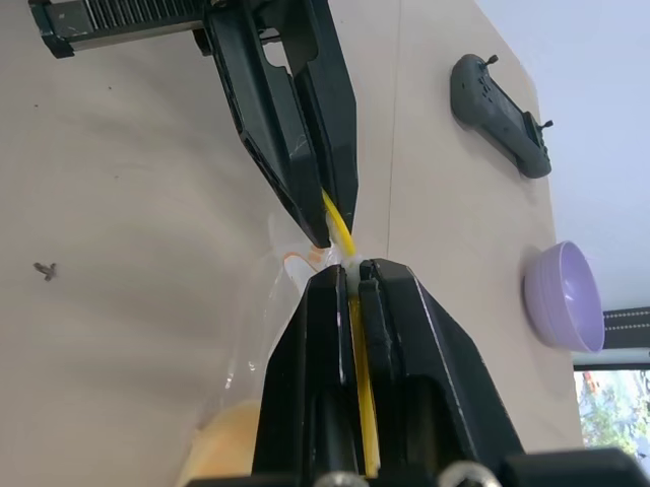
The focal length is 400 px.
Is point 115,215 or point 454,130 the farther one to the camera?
point 454,130

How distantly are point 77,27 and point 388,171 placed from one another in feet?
0.83

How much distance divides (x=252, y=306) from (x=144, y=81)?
0.13 meters

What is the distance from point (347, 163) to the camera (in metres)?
0.12

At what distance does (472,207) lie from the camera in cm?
41.5

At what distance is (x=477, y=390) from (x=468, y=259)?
33.9 cm

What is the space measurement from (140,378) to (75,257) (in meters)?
0.06

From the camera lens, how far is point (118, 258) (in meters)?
0.17

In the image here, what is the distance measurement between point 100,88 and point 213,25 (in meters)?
0.11

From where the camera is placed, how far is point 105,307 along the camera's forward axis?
0.534ft

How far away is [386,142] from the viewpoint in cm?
33.9

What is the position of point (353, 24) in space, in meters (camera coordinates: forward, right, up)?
(0.355, 0.029, 0.195)

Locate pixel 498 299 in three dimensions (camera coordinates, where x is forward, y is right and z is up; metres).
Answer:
(0.397, 0.176, -0.057)

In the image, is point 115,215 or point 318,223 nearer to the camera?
point 318,223

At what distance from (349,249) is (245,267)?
115mm

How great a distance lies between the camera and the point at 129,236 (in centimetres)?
17.7

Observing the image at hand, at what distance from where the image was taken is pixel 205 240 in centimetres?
20.1

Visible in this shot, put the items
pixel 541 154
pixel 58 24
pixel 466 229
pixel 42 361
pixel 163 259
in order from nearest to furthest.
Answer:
1. pixel 58 24
2. pixel 42 361
3. pixel 163 259
4. pixel 466 229
5. pixel 541 154

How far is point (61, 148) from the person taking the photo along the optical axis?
0.550 ft

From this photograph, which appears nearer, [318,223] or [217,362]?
[318,223]

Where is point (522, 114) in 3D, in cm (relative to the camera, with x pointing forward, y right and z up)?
(49.0, 24.8, 15.9)

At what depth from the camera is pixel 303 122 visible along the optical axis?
0.370 ft

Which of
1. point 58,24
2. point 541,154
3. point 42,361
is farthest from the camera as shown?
point 541,154
